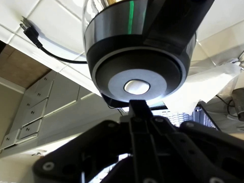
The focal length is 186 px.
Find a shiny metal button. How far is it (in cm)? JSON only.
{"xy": [136, 87], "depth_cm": 20.5}
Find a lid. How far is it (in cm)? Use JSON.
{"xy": [138, 72], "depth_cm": 18.3}
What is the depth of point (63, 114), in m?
1.349
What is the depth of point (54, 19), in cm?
41.5
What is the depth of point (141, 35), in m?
0.167
